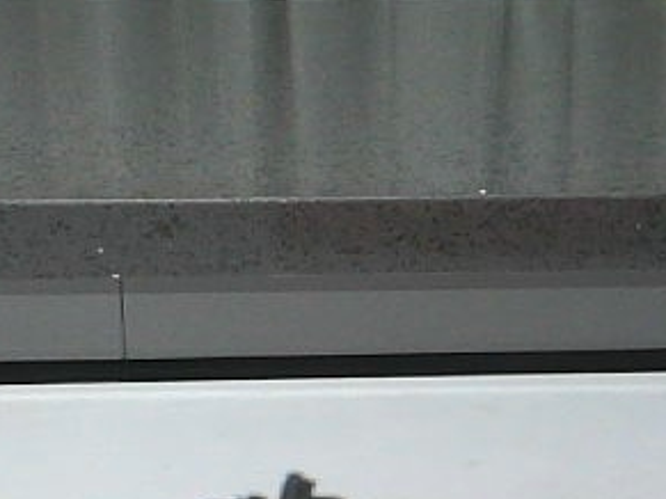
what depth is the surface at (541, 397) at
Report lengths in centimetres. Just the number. 55.9
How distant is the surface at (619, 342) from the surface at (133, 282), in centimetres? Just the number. 25.3
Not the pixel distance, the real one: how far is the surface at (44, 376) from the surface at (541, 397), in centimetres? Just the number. 25.3
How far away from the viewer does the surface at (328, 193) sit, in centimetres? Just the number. 54.6
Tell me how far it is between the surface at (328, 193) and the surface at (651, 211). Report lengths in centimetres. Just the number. 15.5
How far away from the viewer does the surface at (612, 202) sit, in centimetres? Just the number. 54.8
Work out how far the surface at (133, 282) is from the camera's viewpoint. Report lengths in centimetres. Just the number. 55.3
